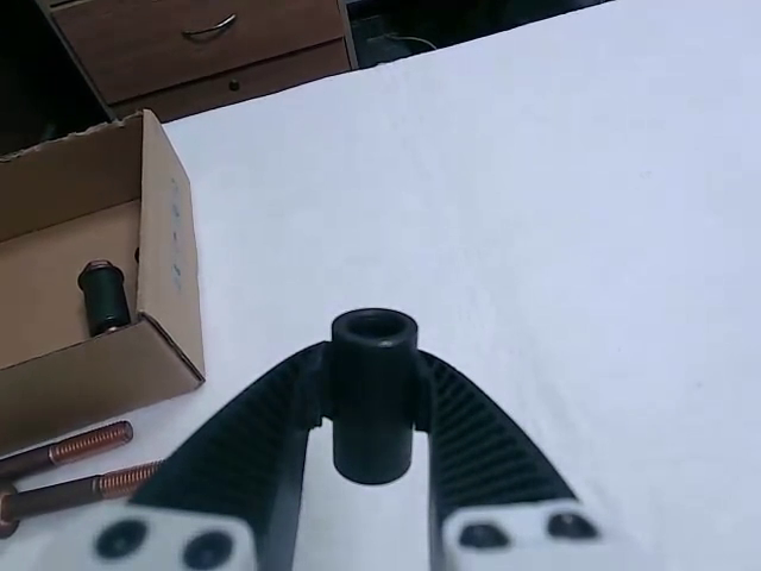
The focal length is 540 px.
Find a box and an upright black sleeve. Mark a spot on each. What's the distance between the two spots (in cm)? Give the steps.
Box: at (168, 273), depth ~ 22.0 cm
Upright black sleeve: at (372, 403), depth ~ 12.4 cm
Gap in the image plane ~ 9.0 cm
Depth gap = 22.0 - 12.4 = 9.6 cm
Distance = sqrt(gap in the image plane**2 + depth gap**2) = sqrt(9.0**2 + 9.6**2) = 13.2 cm
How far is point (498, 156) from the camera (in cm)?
27.8
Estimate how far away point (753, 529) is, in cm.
16.0
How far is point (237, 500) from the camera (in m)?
0.082
